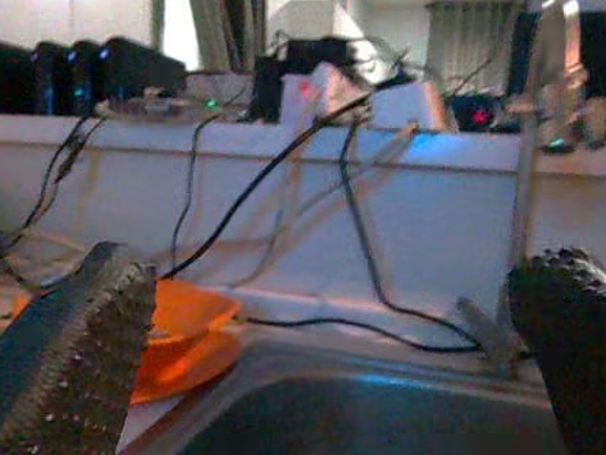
The scene depth at the spot at (7,262) is seventy centimetres.
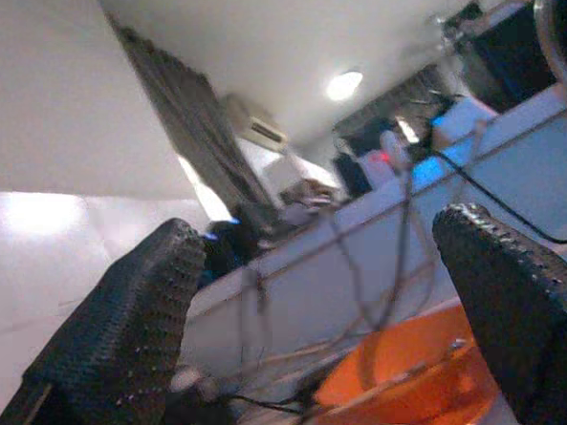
The scene depth at the spot at (521,162) is fifty centimetres.
